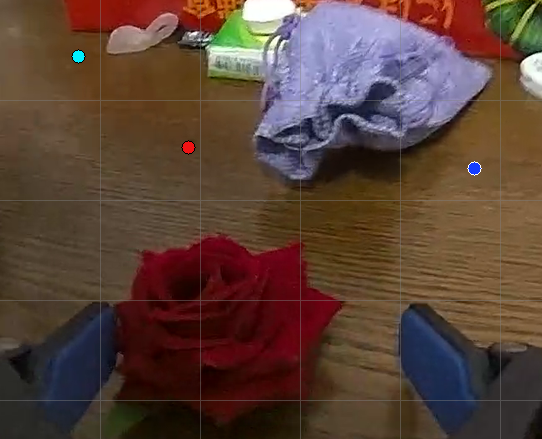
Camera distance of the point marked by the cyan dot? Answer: 13.6 inches
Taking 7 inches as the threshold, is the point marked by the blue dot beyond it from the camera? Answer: yes
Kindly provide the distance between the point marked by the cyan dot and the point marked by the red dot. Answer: 5.1 inches
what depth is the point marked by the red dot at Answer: 10.4 inches
